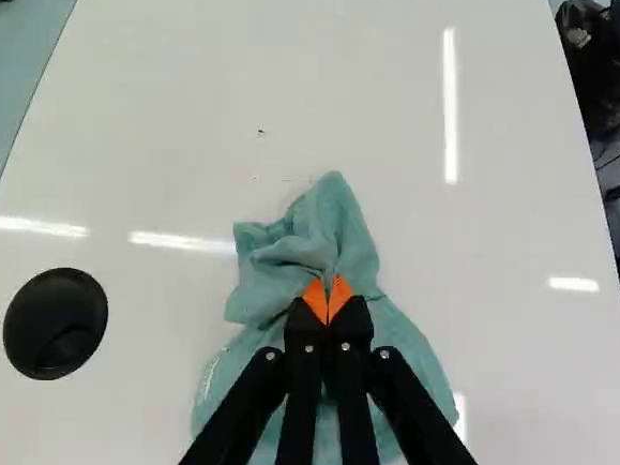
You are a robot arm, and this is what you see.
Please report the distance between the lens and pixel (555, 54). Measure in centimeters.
Approximately 29.4 cm.
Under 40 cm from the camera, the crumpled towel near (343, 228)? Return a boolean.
True
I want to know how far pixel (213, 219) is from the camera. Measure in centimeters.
Approximately 24.1 cm.
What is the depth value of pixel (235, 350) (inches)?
Approximately 7.5 in.
